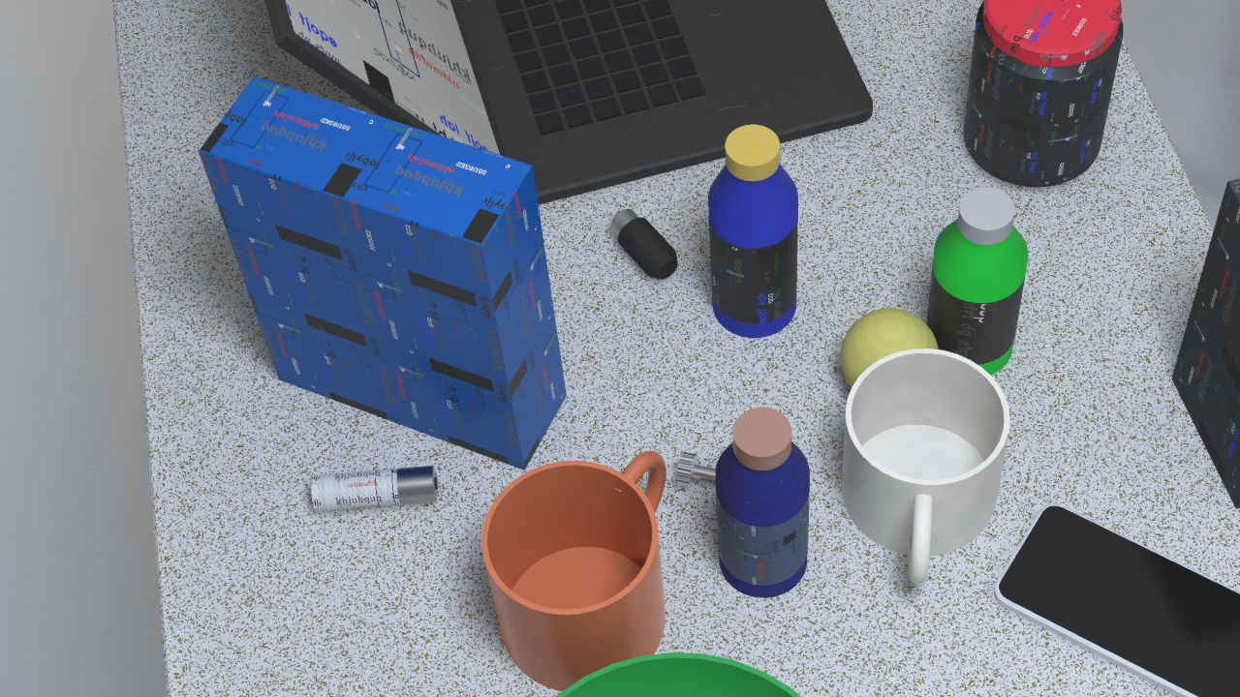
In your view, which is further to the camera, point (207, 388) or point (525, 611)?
point (207, 388)

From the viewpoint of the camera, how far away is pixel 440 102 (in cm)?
126.5

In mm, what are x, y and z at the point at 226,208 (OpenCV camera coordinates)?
(-211, -75, 1098)

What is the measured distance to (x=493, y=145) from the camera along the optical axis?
4.270 ft

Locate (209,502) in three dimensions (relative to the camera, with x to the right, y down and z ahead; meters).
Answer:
(-0.238, 0.090, 1.191)

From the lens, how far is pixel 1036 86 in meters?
1.21

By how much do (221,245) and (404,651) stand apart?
31.9 cm

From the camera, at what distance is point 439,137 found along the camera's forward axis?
1.06m

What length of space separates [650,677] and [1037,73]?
42.9 centimetres

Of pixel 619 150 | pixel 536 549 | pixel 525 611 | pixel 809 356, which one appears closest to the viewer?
pixel 525 611

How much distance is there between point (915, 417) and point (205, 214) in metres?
0.47

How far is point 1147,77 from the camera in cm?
223.2

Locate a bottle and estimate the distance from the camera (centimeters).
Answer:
[978, 281], 113.3 centimeters

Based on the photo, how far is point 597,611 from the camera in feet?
3.39

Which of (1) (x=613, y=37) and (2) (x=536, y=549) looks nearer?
(2) (x=536, y=549)

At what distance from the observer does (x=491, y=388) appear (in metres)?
1.13

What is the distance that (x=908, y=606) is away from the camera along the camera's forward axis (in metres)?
1.12

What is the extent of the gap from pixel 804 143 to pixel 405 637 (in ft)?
1.38
